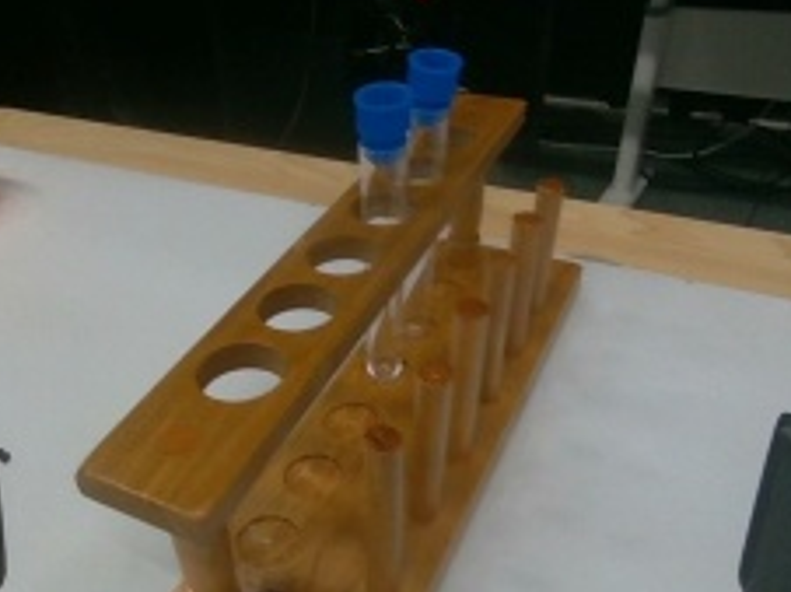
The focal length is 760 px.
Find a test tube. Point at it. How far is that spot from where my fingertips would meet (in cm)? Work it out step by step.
Where the fingertips would meet: pixel (353, 443), depth ≈ 11.2 cm
Test tube: pixel (383, 99), depth ≈ 22.1 cm
Ahead = object depth - fingertip depth = 22.1 - 11.2 = 10.9 cm
Right of the fingertips ≈ 1.7 cm
Down from the fingertips ≈ -9.3 cm
Distance = √(ahead² + right² + down²) = √(10.9² + 1.7² + (-9.3)²) = 14.4 cm
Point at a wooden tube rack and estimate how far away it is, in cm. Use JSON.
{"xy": [306, 485], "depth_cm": 25.4}
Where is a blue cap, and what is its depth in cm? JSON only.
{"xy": [435, 64], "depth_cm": 24.1}
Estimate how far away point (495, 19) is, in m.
1.711
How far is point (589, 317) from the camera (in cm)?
33.3
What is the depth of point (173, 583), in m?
0.246
